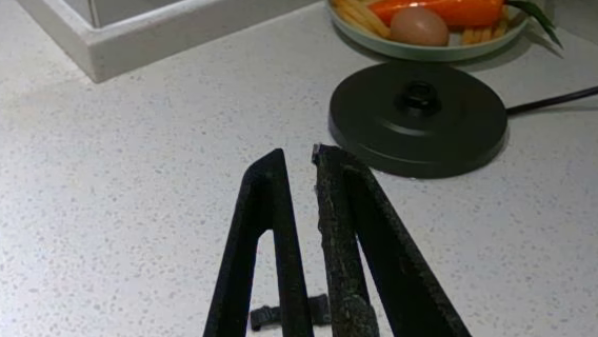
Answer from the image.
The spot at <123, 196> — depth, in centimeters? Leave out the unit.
50.5
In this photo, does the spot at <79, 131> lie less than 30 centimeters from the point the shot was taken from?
no
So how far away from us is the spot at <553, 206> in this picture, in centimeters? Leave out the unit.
49.5
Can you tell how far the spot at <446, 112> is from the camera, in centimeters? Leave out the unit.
55.3
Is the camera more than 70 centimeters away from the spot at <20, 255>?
no
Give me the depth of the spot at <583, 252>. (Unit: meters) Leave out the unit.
0.462
